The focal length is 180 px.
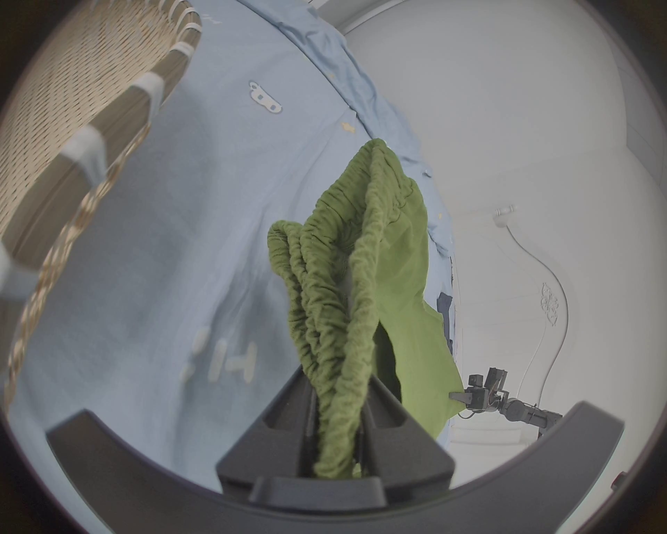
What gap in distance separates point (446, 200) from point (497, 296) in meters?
0.951

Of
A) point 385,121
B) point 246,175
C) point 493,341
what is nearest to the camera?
point 246,175

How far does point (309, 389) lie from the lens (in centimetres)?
6.5

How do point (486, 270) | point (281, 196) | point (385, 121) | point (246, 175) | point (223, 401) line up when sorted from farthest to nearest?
point (486, 270) > point (385, 121) > point (281, 196) > point (246, 175) > point (223, 401)

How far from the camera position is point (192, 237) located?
0.090 meters

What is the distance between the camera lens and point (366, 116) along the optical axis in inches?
14.30

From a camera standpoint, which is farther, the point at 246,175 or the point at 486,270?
the point at 486,270

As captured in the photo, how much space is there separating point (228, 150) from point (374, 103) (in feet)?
1.491

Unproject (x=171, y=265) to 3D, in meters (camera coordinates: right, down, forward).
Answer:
(-0.090, -0.001, 0.078)

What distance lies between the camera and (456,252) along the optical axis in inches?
41.95

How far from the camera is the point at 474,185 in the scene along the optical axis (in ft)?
4.006

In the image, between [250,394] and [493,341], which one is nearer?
[250,394]

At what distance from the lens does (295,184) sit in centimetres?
16.4

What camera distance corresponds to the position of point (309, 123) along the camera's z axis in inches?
7.88

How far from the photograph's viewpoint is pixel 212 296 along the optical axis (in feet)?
0.306

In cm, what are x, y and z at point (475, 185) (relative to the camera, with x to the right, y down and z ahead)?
(121.6, -70.2, 121.7)

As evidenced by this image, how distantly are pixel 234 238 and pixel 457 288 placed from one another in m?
1.190

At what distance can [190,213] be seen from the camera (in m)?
0.090

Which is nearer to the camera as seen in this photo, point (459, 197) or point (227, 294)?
point (227, 294)

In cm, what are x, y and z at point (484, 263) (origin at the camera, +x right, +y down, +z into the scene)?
(92.5, -2.8, 90.4)

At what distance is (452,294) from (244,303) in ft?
3.807

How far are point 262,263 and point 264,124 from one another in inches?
5.59

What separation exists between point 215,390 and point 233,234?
0.327 feet
